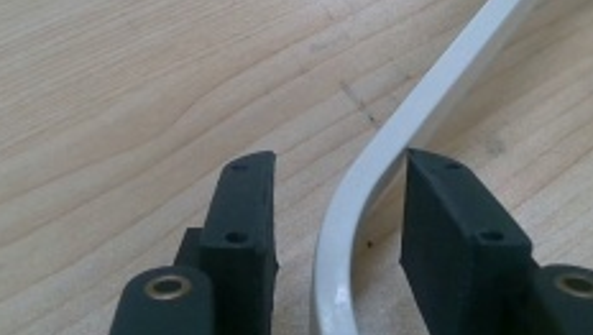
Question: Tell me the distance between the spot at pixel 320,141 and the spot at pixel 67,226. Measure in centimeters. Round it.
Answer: 7 centimetres.

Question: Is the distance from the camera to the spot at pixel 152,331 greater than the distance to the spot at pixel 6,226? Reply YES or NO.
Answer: NO.

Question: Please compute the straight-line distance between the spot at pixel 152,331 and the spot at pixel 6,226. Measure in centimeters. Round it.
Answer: 9 centimetres.

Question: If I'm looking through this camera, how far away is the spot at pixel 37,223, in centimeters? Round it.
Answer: 14 centimetres.

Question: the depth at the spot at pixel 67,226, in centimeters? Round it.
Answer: 14 centimetres.

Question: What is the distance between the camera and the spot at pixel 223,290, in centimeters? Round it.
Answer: 8 centimetres.

